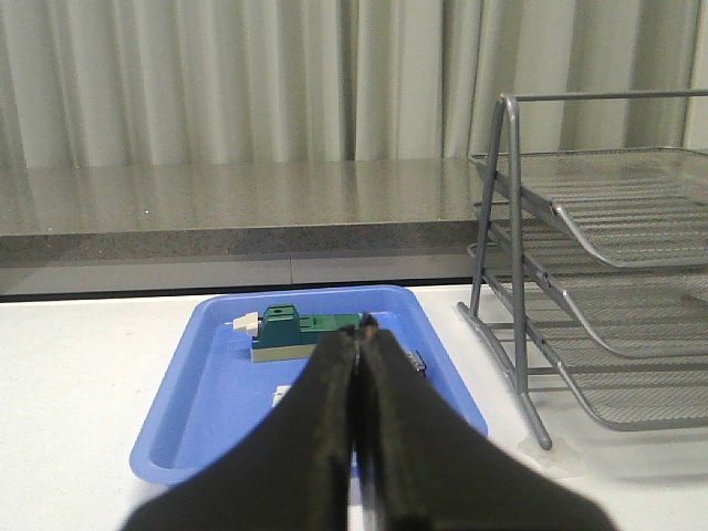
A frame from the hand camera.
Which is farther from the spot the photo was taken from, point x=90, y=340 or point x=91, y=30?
point x=91, y=30

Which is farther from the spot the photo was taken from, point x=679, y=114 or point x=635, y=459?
point x=679, y=114

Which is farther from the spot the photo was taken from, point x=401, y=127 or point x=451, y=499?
point x=401, y=127

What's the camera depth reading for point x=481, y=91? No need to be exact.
1253 mm

